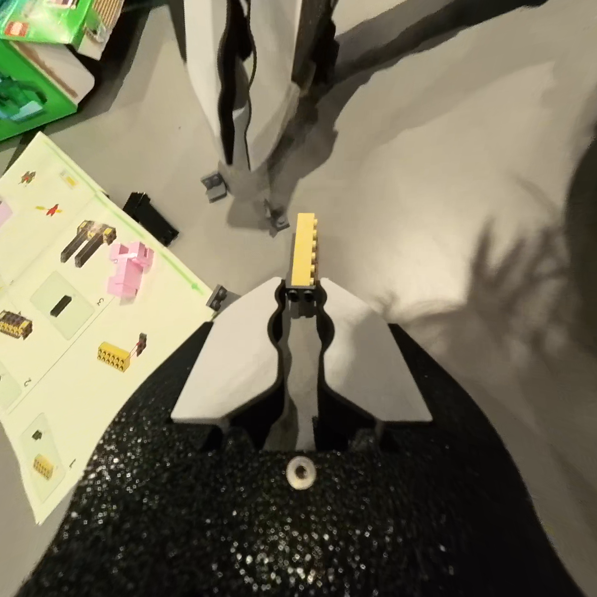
Depth-wise, the spot at [330, 178] exceeds the spot at [126, 424] by 4.5 inches.
Of the spot at [325, 99] and the spot at [140, 5], the one with the larger depth is the spot at [140, 5].
Between the spot at [25, 546] and the spot at [586, 471], the one lying at greater depth is the spot at [25, 546].
The distance between the lens and the spot at [492, 319] is 4.8 inches.
The Euclidean distance from the spot at [586, 471] to the spot at [25, 546] measures 11.7 inches.
The vector from the spot at [140, 5] to the spot at [126, 424] has a length of 23.7 inches.
The estimated distance from the spot at [330, 178] to the spot at [325, 99] is 3.2 inches.
